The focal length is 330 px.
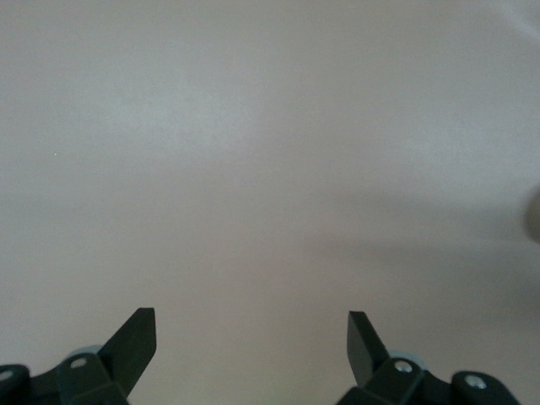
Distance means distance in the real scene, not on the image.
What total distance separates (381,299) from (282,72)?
466 millimetres

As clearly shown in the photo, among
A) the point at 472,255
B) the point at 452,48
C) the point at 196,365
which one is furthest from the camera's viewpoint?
the point at 196,365

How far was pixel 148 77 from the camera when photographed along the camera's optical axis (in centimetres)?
59.2

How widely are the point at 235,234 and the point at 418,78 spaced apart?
43.4cm

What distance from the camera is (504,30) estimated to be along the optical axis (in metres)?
0.553

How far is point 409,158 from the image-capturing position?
593 millimetres

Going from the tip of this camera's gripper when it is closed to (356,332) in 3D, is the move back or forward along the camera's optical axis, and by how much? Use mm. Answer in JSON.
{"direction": "back", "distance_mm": 30}

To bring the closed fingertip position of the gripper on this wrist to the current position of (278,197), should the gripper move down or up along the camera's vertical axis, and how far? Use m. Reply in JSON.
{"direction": "up", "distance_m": 0.078}

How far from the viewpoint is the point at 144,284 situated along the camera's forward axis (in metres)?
0.653

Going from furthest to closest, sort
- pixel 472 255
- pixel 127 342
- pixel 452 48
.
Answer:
pixel 472 255
pixel 452 48
pixel 127 342

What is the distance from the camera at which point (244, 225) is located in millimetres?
625

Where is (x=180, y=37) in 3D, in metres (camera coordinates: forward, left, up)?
(0.579, 0.164, 0.301)

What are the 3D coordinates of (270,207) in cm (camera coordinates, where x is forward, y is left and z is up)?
(61.8, 0.4, -0.4)

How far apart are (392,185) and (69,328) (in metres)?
0.713

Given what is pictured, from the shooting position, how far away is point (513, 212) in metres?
0.599

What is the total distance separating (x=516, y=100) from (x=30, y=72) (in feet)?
2.885

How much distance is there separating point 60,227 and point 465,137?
78.7 cm

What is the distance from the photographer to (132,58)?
1.931 feet

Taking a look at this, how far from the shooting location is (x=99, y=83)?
1.961 feet

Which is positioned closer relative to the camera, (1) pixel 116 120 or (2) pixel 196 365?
(1) pixel 116 120

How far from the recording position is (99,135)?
61.2cm

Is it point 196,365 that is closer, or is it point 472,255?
point 472,255

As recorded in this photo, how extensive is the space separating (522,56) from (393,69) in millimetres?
218

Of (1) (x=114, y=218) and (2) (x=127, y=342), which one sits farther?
(1) (x=114, y=218)

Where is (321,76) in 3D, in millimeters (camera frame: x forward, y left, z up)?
(579, -87, 230)

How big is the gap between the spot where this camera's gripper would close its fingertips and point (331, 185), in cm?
46.9

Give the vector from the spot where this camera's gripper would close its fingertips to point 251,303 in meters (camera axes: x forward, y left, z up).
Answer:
(0.484, 0.033, -0.130)
